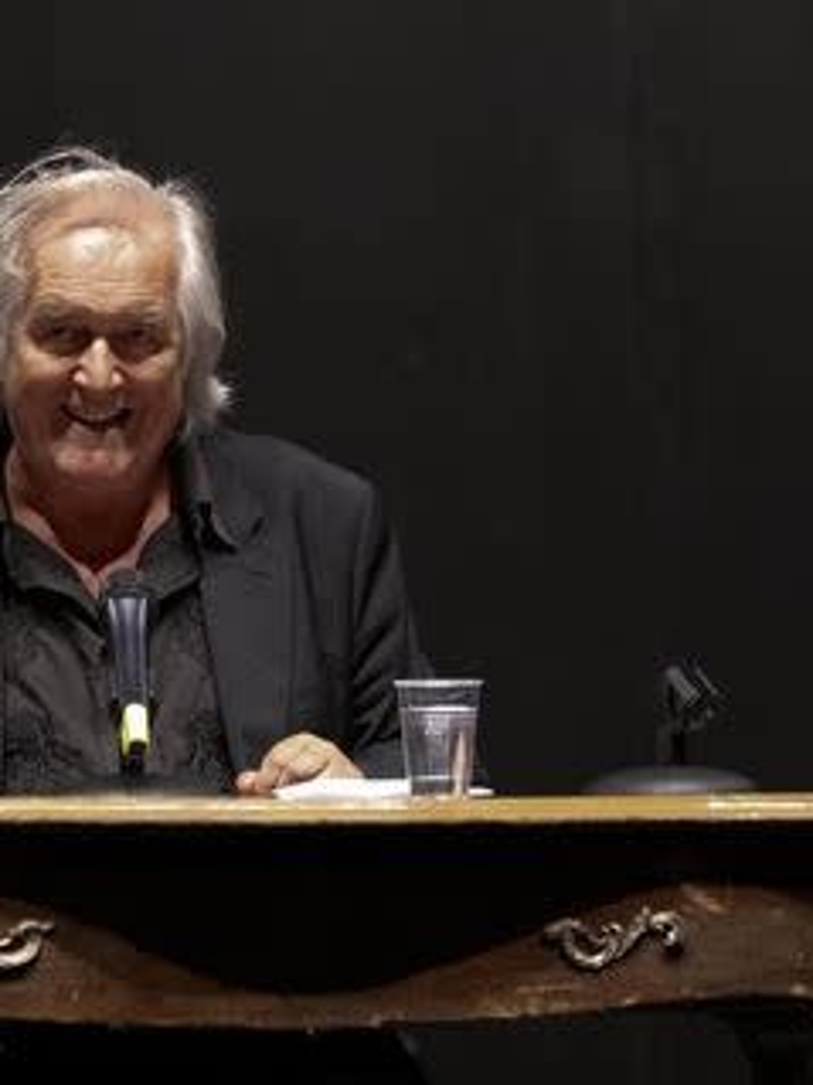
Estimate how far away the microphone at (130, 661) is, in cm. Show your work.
Opposite edges: (126, 571), (128, 776)
True size parallel to the image plane ≈ 19.7 cm
Apparent size = √((128 − 126)² + (776 − 571)²) = 205 px
Focal length ≈ 5140 px
Distance = focal length × true size / apparent size = 5140 × 19.7 / 205 = 493.9 cm
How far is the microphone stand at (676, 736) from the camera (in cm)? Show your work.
Opposite edges: (587, 787), (756, 787)
True size parallel to the image plane ≈ 16.0 cm
Apparent size = 756 − 587 = 169 px
Distance = focal length × true size / apparent size = 5140 × 16.0 / 169 = 486.6 cm
